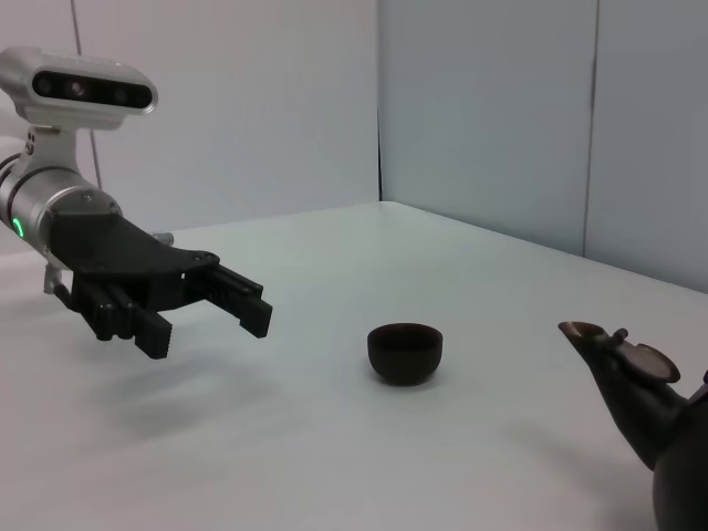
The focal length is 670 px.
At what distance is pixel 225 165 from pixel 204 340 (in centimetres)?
41.0

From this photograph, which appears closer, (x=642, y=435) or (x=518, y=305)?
(x=642, y=435)

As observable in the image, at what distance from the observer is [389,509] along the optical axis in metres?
0.33

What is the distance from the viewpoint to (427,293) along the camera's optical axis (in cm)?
62.1

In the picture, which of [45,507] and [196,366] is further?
[196,366]

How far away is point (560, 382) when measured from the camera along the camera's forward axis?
44.7 centimetres

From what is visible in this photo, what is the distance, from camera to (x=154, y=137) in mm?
832

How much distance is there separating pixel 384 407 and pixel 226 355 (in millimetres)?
142

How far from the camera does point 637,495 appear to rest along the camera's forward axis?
0.33m

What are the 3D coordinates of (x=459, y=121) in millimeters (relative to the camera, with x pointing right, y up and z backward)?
(123, 183, -840)

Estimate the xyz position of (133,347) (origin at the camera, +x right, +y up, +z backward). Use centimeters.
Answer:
(-17.5, -6.2, -51.7)

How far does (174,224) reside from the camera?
0.87 meters

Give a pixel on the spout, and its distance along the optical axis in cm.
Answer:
(621, 375), 29.1 cm

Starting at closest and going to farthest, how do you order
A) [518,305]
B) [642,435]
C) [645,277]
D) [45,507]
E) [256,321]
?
[642,435]
[45,507]
[256,321]
[518,305]
[645,277]

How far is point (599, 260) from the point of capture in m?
0.70

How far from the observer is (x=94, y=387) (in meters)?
0.46

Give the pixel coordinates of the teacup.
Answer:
[406,350]

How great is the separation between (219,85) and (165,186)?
145 millimetres

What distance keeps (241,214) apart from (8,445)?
1.821ft
